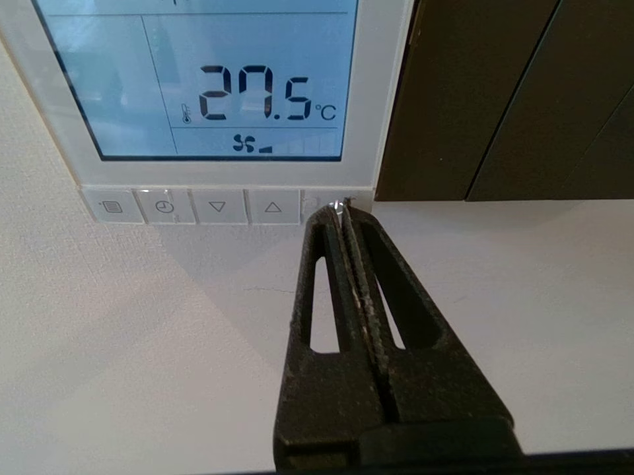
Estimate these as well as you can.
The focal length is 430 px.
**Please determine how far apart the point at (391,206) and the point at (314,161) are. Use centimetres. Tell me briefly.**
5.2 centimetres or so.

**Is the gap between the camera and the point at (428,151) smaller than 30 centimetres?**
Yep

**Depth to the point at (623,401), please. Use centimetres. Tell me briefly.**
31.9 centimetres from the camera.

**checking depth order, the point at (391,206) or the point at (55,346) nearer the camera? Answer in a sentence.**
The point at (391,206) is in front.

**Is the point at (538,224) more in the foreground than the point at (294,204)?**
Nope

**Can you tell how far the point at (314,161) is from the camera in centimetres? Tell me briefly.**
Close to 11.5 centimetres.

